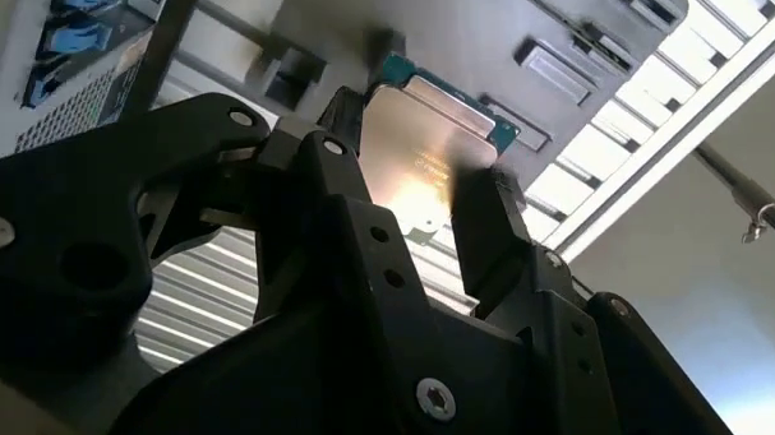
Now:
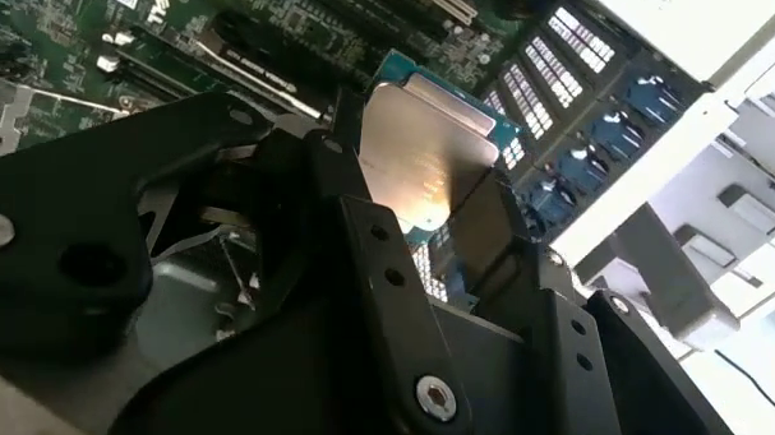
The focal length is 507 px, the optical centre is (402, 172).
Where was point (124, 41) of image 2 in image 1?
out of view
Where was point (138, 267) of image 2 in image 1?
on the gripper
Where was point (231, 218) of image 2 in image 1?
on the gripper
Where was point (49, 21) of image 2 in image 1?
out of view
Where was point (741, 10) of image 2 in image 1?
out of view
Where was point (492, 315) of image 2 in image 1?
on the gripper
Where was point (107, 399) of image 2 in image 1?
on the gripper
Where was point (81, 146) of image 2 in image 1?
on the gripper
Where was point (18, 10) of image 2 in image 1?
out of view
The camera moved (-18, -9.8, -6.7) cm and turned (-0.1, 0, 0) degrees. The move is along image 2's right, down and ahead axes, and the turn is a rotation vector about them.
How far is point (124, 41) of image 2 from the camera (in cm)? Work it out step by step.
Same point in image 1: out of view, so can't triangulate
Estimated depth: about 28.8 cm
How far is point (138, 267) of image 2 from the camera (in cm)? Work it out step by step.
Same point in image 1: it moves with the camera, so can't triangulate
Estimated depth: about 6.5 cm
